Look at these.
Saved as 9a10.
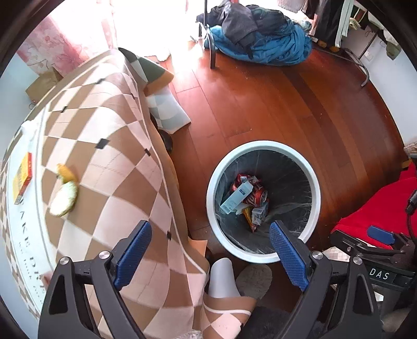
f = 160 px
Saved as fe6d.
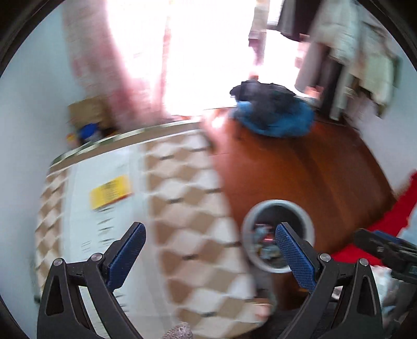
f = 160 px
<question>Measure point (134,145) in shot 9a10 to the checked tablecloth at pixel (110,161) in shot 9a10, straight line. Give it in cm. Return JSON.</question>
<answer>{"estimate_cm": 4.7}</answer>
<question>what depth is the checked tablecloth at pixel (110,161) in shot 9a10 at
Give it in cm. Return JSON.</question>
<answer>{"estimate_cm": 14.2}</answer>
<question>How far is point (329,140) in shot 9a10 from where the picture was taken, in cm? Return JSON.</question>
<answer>{"estimate_cm": 61.1}</answer>
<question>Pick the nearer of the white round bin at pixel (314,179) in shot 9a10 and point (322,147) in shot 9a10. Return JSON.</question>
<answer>{"estimate": "white round bin at pixel (314,179) in shot 9a10"}</answer>
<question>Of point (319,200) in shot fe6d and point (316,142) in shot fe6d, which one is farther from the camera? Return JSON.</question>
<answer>{"estimate": "point (316,142) in shot fe6d"}</answer>
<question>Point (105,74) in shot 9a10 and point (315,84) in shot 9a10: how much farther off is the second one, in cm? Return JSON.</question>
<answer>{"estimate_cm": 51.8}</answer>
